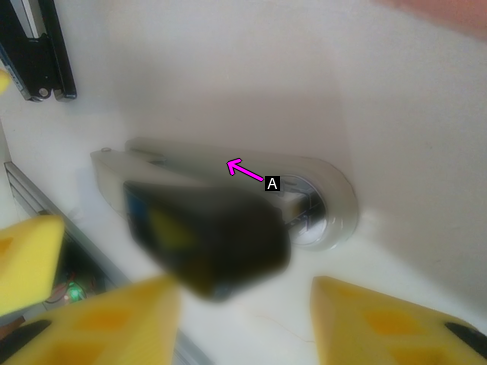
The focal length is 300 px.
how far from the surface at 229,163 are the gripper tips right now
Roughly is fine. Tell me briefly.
Roughly 65 millimeters.
